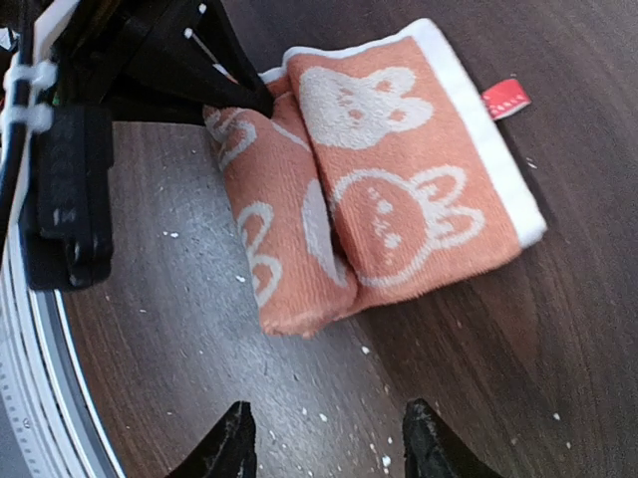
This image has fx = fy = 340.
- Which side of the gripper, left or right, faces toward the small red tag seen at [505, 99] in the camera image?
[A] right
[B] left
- [A]
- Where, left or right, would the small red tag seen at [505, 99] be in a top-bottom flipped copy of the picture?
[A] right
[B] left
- [A]
